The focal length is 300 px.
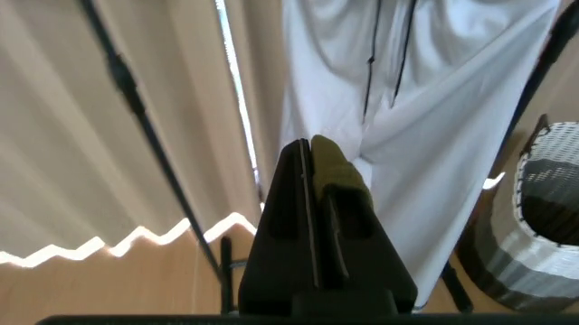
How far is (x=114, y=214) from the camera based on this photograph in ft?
3.428

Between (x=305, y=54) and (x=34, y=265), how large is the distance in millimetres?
1265

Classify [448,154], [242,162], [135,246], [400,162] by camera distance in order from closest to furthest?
[448,154] → [400,162] → [242,162] → [135,246]

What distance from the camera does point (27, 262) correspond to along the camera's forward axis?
1.106 metres

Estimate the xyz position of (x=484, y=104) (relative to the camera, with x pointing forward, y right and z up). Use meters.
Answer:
(0.330, 0.223, 0.066)

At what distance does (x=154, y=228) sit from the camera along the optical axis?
1084mm

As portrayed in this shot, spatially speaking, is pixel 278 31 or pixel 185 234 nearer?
pixel 278 31

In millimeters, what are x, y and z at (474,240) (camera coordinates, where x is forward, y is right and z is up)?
(919, 590, -246)

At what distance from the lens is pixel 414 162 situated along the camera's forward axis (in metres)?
0.474

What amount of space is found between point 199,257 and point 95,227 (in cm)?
37.7

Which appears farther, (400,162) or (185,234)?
(185,234)

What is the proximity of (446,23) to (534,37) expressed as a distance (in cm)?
8.1

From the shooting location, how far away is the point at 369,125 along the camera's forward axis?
49.0 centimetres

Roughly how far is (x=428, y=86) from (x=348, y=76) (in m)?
0.165

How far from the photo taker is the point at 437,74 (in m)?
0.354

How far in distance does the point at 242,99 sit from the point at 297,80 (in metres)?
0.197

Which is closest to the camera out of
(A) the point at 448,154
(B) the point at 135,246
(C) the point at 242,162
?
(A) the point at 448,154

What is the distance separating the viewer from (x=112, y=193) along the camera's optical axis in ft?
3.251

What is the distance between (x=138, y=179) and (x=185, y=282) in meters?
0.389

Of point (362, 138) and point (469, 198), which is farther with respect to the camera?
point (362, 138)

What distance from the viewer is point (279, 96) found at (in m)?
0.779

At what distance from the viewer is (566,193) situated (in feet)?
3.000

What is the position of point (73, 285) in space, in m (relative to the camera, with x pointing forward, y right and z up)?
(1.033, -0.754, -0.437)
